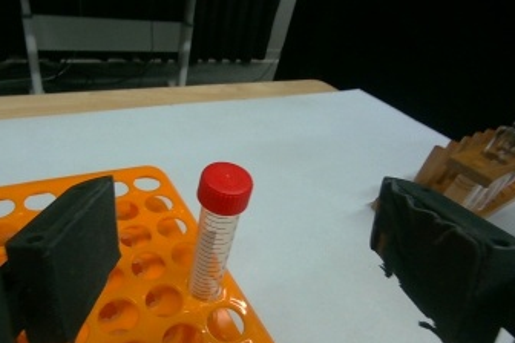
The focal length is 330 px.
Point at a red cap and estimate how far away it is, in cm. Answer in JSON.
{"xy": [224, 190], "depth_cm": 12.5}
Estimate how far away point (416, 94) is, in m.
1.027
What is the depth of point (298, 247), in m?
0.278
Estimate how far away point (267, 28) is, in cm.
251.5
